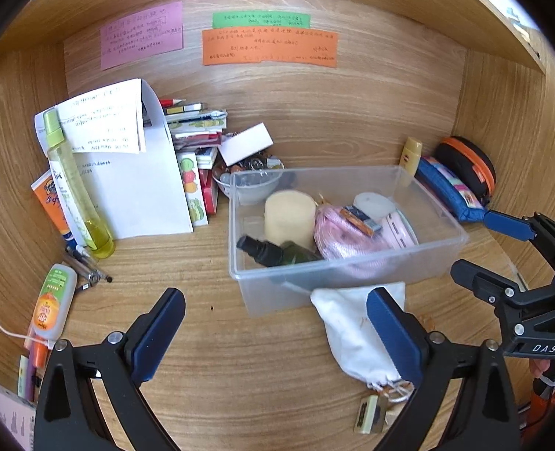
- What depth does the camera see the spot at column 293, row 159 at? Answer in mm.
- 391 mm
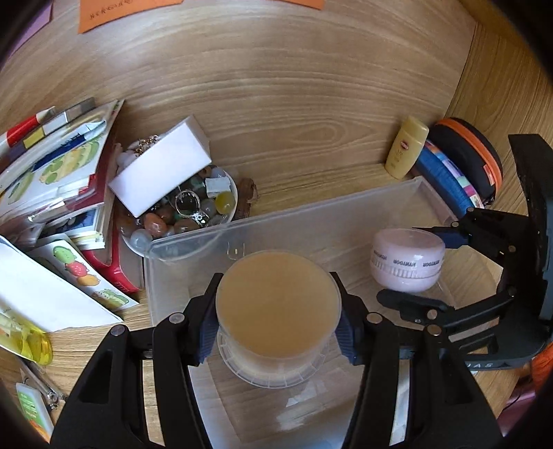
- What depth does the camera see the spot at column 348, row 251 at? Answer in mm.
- 213 mm
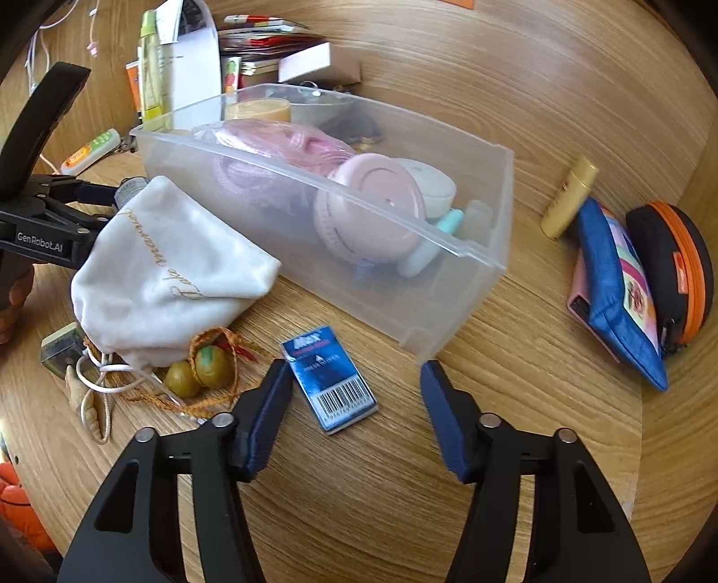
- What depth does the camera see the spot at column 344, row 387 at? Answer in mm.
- 119 mm
